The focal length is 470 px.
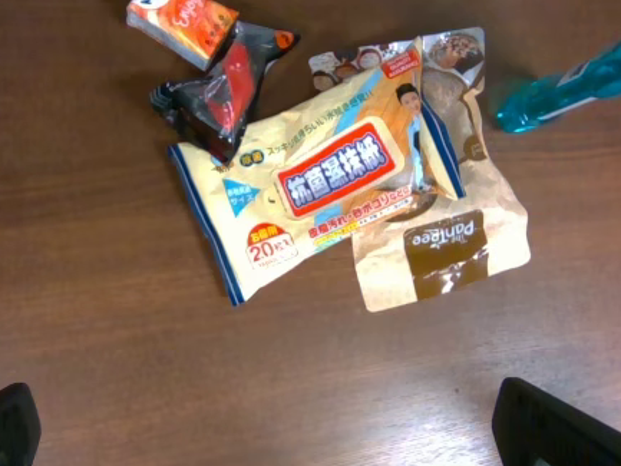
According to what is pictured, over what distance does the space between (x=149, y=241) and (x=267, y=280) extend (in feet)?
0.325

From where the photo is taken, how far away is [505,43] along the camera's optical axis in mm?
479

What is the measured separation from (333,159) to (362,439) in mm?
237

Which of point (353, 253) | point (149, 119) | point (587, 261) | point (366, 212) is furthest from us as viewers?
point (587, 261)

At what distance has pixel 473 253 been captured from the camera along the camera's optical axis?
0.412m

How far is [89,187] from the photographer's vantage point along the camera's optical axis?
35.2 cm

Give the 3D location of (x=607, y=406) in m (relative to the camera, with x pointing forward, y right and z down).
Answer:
(0.476, 0.289, 0.170)

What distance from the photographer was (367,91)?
14.28 inches

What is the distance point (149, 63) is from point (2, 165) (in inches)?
5.56

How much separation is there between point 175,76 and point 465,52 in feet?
0.831

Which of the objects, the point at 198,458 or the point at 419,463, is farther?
the point at 419,463

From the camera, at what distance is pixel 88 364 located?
34.0 centimetres

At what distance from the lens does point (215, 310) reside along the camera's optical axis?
0.373m

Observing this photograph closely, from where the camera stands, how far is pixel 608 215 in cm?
49.7

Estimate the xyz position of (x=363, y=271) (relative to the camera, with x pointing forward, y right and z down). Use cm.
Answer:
(41.0, 4.5, 3.4)

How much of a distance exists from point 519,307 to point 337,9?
1.067 ft

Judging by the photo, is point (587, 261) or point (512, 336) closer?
point (512, 336)

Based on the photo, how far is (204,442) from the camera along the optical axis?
1.182 ft

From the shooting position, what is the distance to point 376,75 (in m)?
0.367

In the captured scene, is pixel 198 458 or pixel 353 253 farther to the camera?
pixel 353 253

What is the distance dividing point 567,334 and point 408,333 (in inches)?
6.66

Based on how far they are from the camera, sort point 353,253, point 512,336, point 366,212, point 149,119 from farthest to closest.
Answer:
1. point 512,336
2. point 353,253
3. point 149,119
4. point 366,212

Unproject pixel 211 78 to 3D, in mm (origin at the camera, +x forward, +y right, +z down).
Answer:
(355, -77, -119)
